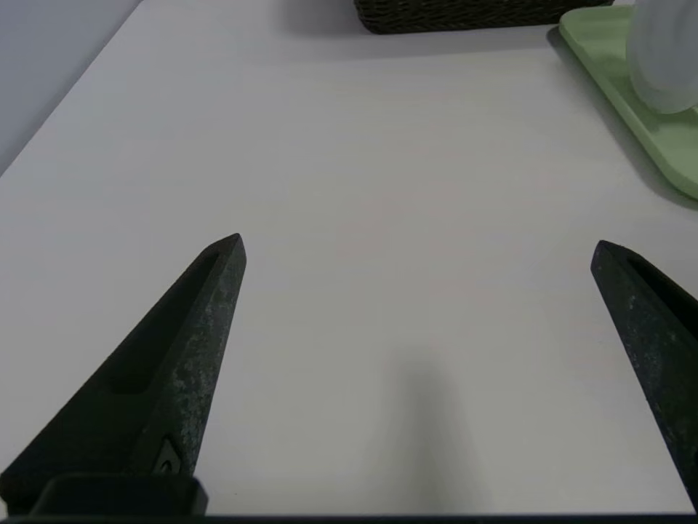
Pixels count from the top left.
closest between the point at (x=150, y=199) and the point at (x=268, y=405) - The point at (x=268, y=405).
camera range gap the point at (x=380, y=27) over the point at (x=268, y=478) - 250 mm.
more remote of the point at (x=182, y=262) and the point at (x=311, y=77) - The point at (x=311, y=77).
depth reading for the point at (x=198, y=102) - 376 mm.
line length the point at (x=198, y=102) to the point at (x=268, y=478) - 299 mm.
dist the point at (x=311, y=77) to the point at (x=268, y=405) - 284 mm.
